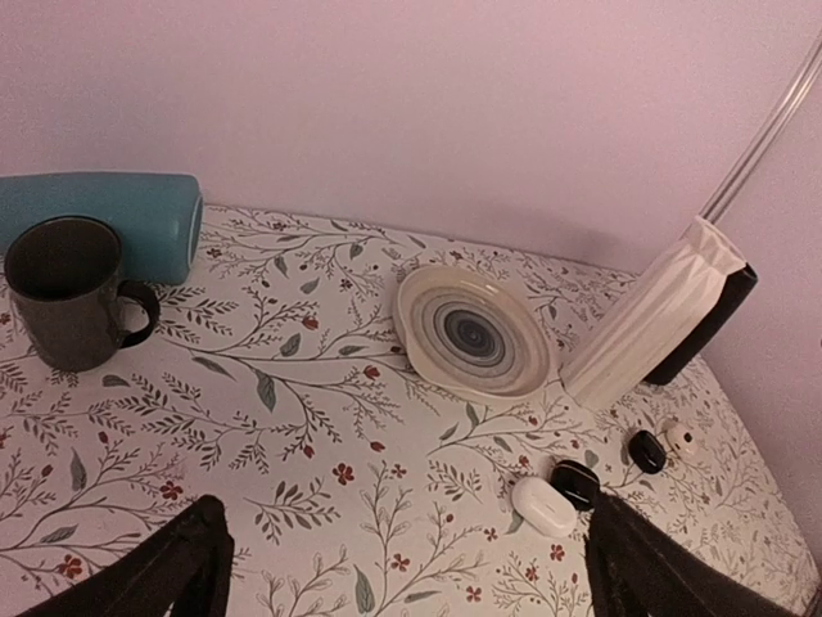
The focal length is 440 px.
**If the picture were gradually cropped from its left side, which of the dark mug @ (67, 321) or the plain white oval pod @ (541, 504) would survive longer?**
the plain white oval pod

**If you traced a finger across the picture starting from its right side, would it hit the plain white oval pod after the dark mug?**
no

